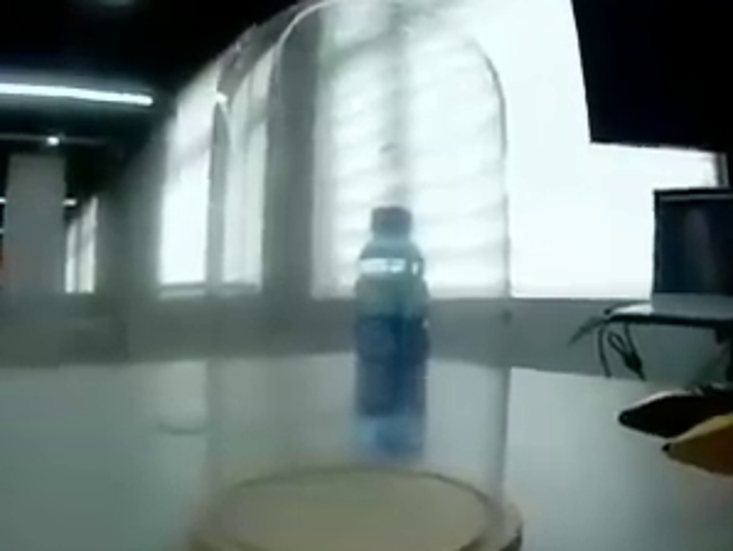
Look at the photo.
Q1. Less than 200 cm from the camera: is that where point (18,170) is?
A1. no

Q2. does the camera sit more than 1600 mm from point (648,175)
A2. no

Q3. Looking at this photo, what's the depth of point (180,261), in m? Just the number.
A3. 3.75

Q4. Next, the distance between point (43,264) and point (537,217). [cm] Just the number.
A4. 445

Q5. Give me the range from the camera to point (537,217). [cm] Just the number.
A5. 155

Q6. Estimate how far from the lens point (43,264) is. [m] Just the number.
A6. 4.24

